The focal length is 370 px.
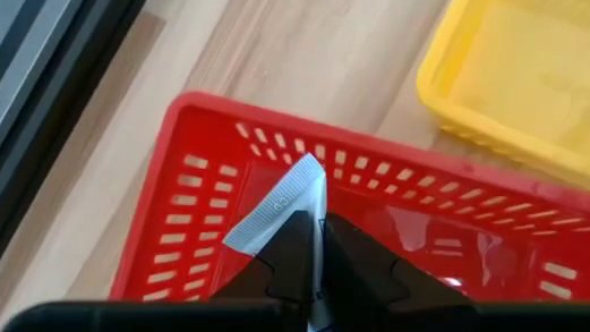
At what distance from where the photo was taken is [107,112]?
0.574ft

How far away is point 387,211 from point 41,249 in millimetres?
164

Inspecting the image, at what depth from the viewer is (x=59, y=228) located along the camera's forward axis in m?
0.173

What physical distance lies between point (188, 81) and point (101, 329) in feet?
0.496

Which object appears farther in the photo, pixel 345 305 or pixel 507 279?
pixel 507 279

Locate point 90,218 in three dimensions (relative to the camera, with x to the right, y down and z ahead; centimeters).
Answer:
(-9.8, 2.5, 17.1)

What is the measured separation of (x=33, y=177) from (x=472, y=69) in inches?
8.00

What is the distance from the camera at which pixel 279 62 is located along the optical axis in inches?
6.56

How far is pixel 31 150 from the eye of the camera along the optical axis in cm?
16.3

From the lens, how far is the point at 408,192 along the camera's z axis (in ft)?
0.430

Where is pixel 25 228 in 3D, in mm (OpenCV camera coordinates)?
(-133, 31, 175)

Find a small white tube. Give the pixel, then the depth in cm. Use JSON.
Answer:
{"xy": [283, 201], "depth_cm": 10.5}

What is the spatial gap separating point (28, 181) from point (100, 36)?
77 mm

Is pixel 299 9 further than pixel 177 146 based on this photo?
Yes

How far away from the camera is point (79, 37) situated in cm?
16.3

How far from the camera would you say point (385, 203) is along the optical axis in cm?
14.9

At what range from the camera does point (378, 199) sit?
0.149 m

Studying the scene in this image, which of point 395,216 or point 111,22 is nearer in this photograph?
point 395,216
